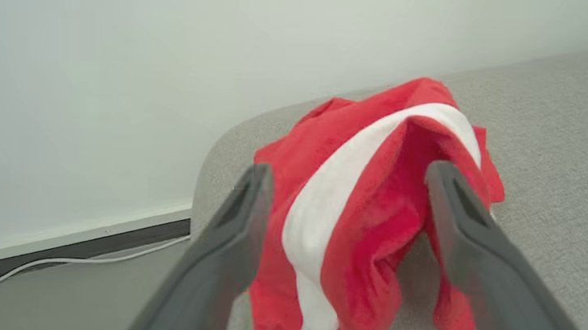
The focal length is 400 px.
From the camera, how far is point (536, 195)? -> 10.7 in.
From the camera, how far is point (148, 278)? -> 22.3 in.
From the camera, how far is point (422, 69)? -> 22.5 in.
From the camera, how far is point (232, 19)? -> 20.0 in.
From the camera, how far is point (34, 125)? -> 22.5 in.
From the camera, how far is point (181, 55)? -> 20.9 in.
